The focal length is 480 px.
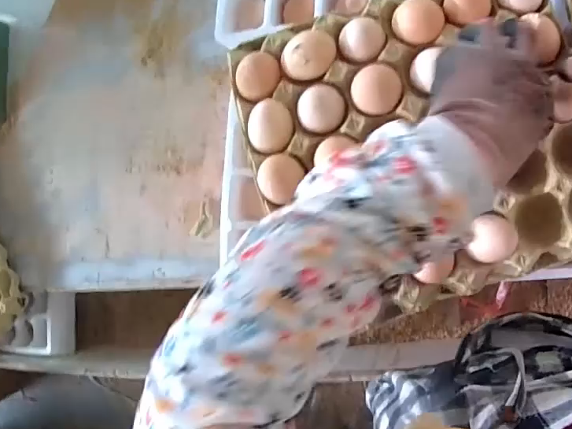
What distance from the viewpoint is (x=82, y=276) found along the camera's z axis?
671 millimetres

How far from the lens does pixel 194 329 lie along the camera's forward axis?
0.229 meters

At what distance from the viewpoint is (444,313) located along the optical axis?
0.656 m

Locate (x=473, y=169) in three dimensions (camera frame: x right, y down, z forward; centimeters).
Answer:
(10.3, -2.6, 25.5)

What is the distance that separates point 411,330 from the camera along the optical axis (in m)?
0.655

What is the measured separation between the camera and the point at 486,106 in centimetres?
26.8

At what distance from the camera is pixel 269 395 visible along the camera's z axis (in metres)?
0.210

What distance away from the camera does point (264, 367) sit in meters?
0.213

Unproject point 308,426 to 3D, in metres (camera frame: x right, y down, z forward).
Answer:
(0.033, 0.579, 1.266)

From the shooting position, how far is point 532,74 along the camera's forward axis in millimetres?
274

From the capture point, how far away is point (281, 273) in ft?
0.756
